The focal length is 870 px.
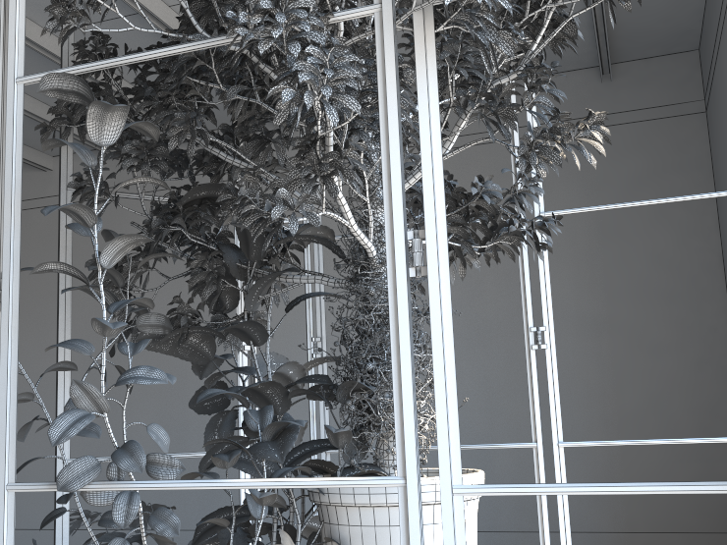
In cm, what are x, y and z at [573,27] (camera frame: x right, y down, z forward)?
(68, -79, 286)

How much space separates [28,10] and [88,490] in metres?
5.09

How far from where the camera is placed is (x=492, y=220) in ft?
11.2

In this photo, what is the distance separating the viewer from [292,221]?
2.27m

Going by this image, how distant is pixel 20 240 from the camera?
2338mm

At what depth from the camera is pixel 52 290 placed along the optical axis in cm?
928

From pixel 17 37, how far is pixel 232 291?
1.30 metres

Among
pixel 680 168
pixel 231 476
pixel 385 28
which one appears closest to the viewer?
pixel 385 28

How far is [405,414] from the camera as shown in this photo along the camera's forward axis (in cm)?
193

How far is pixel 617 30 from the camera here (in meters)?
7.16

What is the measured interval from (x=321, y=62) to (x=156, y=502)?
7307 mm

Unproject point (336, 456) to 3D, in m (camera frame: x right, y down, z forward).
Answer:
(-0.25, 1.70, 8.05)

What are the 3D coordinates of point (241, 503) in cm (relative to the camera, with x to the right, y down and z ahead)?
(-52, 99, 371)

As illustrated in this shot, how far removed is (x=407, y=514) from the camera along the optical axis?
75.0 inches

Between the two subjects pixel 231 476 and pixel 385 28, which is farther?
pixel 231 476

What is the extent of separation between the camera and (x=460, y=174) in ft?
26.6

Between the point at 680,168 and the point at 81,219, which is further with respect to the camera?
the point at 680,168

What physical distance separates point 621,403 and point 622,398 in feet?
0.14

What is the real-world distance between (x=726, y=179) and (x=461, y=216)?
391 cm

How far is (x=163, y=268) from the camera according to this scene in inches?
351

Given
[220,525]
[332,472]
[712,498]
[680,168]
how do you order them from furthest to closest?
[680,168], [712,498], [332,472], [220,525]

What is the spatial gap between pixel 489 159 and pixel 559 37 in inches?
202

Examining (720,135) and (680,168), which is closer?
(720,135)
